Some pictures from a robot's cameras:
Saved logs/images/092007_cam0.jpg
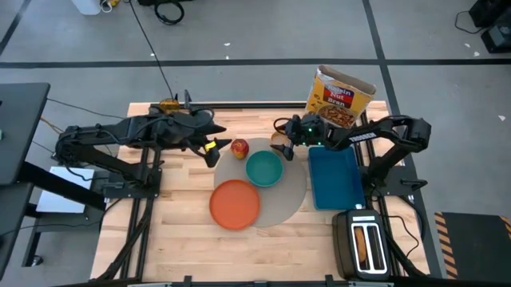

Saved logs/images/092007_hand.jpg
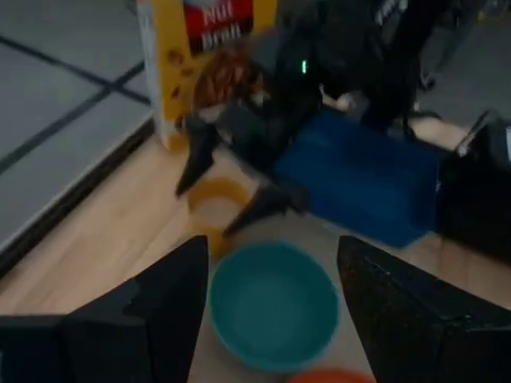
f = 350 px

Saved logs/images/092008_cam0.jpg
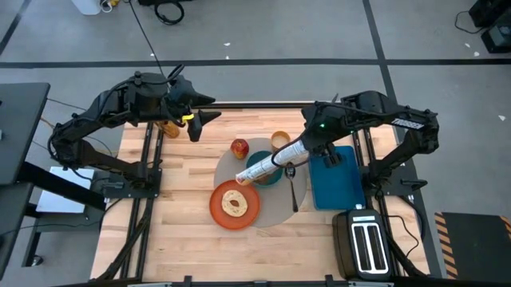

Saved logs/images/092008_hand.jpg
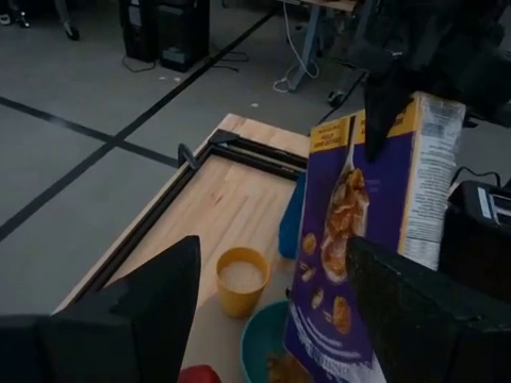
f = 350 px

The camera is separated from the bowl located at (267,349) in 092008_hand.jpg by 49.4 centimeters.
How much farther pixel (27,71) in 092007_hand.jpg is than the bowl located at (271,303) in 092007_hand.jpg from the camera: 167.3 centimeters.
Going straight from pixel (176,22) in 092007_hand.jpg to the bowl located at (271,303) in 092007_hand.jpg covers 39.0 centimeters.
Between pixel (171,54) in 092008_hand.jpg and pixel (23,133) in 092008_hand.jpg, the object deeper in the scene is pixel (171,54) in 092008_hand.jpg.
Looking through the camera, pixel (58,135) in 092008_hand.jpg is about 221.4 centimeters away.
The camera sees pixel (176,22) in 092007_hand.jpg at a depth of 45.5 centimeters.
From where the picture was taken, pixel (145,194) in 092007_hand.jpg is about 54.3 centimeters away.
